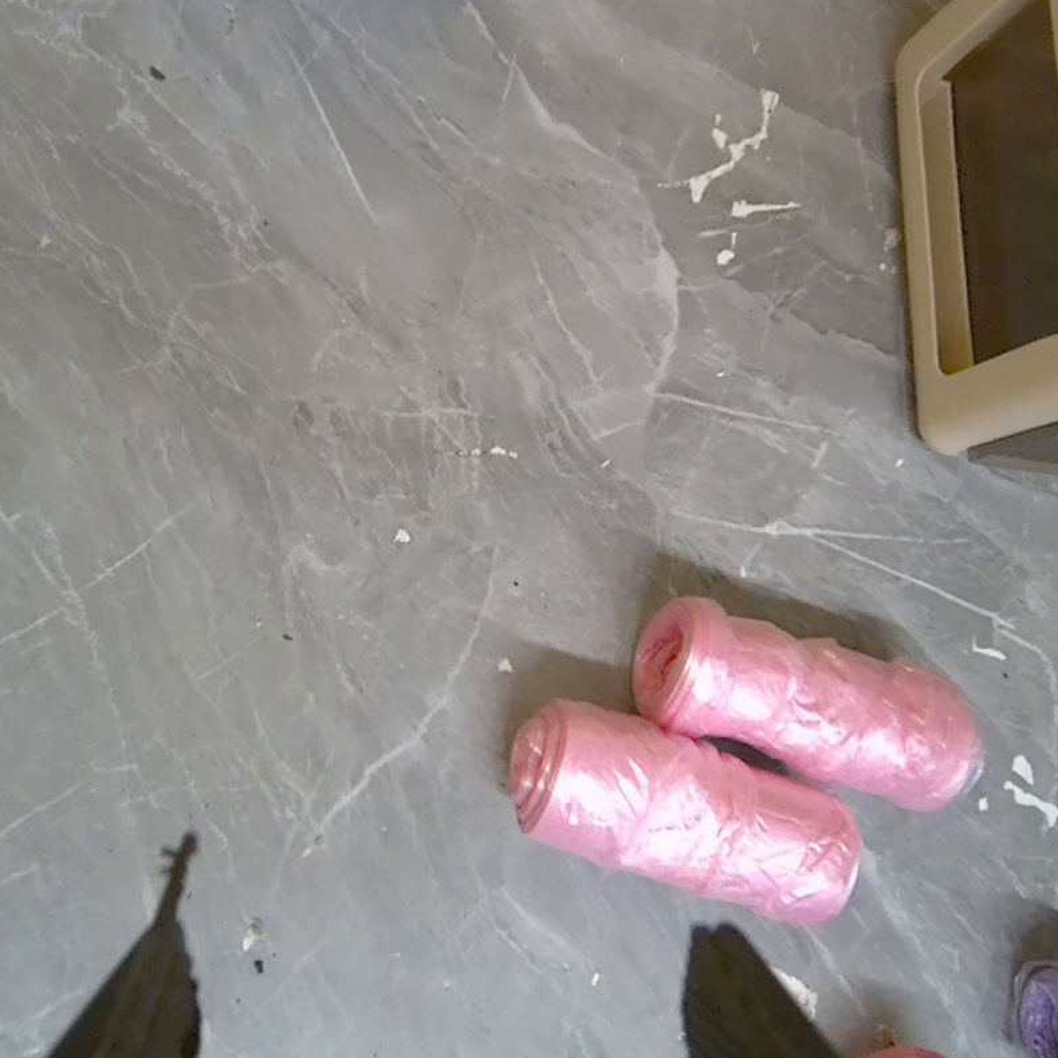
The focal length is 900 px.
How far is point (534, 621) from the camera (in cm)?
28.7
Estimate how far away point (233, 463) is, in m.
0.276
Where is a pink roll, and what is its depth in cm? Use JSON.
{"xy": [622, 795], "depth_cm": 24.9}
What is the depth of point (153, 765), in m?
0.255
